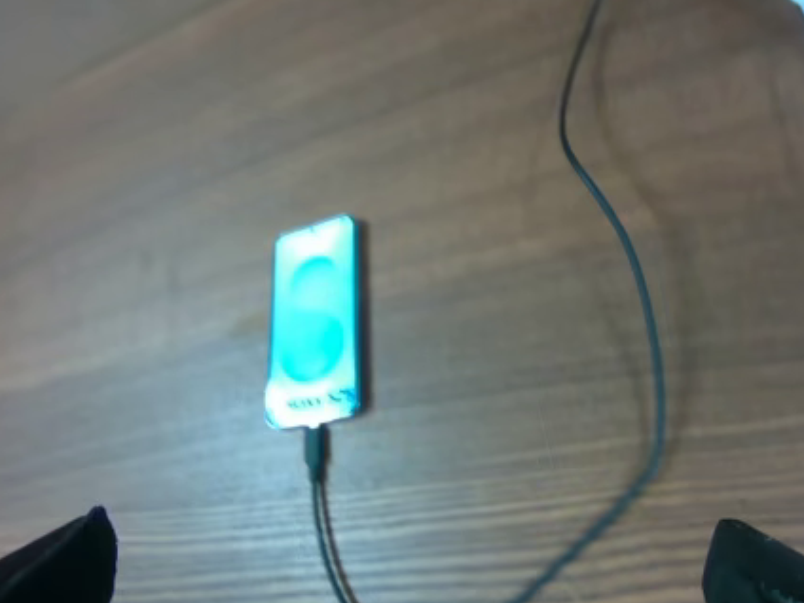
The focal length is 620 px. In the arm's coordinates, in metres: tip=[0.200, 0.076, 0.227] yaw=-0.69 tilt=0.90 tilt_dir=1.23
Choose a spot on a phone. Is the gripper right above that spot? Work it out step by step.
Phone: pixel (311, 393)
Spot straight below the gripper: (604, 573)
Offset right in the picture ≈ -0.171 m
Offset up in the picture ≈ 0.108 m
Picture right, in the arm's axes = (cos(yaw), sin(yaw)) = (cos(-0.69), sin(-0.69)) = (0.771, -0.637)
Picture up, in the arm's axes = (-sin(yaw), cos(yaw)) = (0.637, 0.771)
Move = offset right · picture right + offset up · picture up = -0.171 · (0.771, -0.637) + 0.108 · (0.637, 0.771) = (-0.063, 0.192) m
Target = tip + move = (0.200, 0.076) + (-0.063, 0.192) = (0.137, 0.268) m
Distance to move = √((-0.063)² + 0.192²) = 0.202 m
Lined up (within 0.02 m)? 0.202 ≥ 0.02, so no
